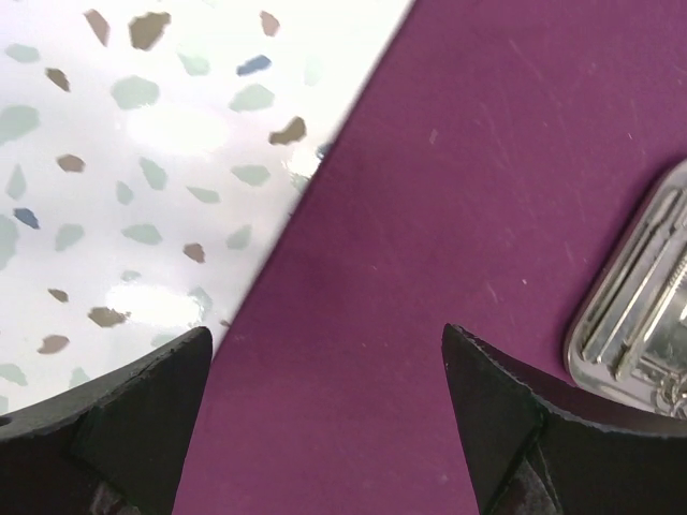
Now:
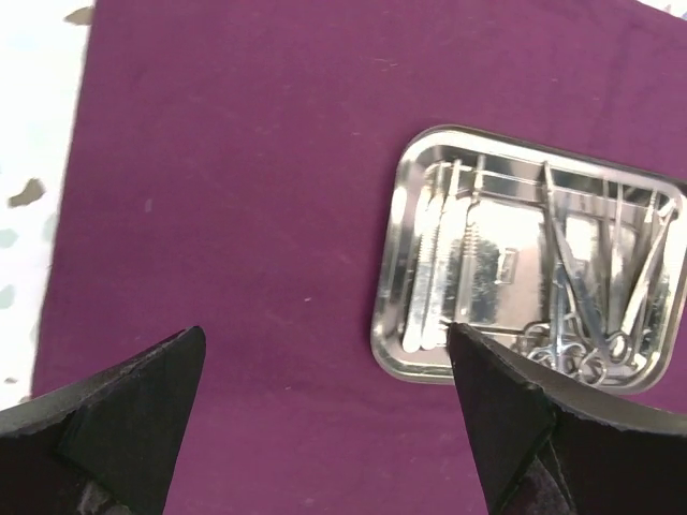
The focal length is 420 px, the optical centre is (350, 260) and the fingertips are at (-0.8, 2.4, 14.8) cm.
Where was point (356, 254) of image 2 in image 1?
[581, 253]
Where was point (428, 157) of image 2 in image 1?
[677, 180]
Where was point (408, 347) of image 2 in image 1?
[586, 356]
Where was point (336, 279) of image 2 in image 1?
[555, 271]
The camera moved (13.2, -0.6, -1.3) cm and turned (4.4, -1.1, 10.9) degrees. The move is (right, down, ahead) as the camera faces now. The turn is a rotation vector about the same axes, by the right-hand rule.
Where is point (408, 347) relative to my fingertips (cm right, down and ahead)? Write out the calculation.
In image 1: (586, 356)
Lens distortion: small
With the camera's turn undone = (586, 356) rotated by (-4.4, 1.1, -10.9) degrees = (618, 343)
Disparity in x = 618 - 408 = 210 px
Pixels from centre = 618 - 350 = 268 px
Depth = (focal length × move right - pixels from centre × move ahead) / disparity = (420 × 13.2 - 268 × (-1.3)) / 210 = (5544 - (-348.4)) / 210 = 5892.4 / 210 = 28.1 cm
Right of the camera = (x - centre x) × depth / focal length = (408 - 350) × 28.1 / 420 = 3.9 cm
Down from the camera = (y - centre y) × depth / focal length = (347 - 260) × 28.1 / 420 = 5.8 cm
Offset = (right, down, depth) - fingertips = (3.9, 5.8, 28.1) - (-0.8, 2.4, 14.8) = (4.7, 3.4, 13.3) cm
Between the fingers? no
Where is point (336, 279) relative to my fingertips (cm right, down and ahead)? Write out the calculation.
In image 1: (555, 271)
Lens distortion: small
With the camera's turn undone = (555, 271) rotated by (-4.4, 1.1, -10.9) degrees = (567, 263)
Disparity in x = 567 - 336 = 231 px
Pixels from centre = 567 - 350 = 217 px
Depth = (focal length × move right - pixels from centre × move ahead) / disparity = (420 × 13.2 - 217 × (-1.3)) / 231 = (5544 - (-282.1)) / 231 = 5826.1 / 231 = 25.2 cm
Right of the camera = (x - centre x) × depth / focal length = (336 - 350) × 25.2 / 420 = -0.8 cm
Down from the camera = (y - centre y) × depth / focal length = (279 - 260) × 25.2 / 420 = 1.1 cm
Offset = (right, down, depth) - fingertips = (-0.8, 1.1, 25.2) - (-0.8, 2.4, 14.8) = (0.0, -1.3, 10.4) cm
Between the fingers? no
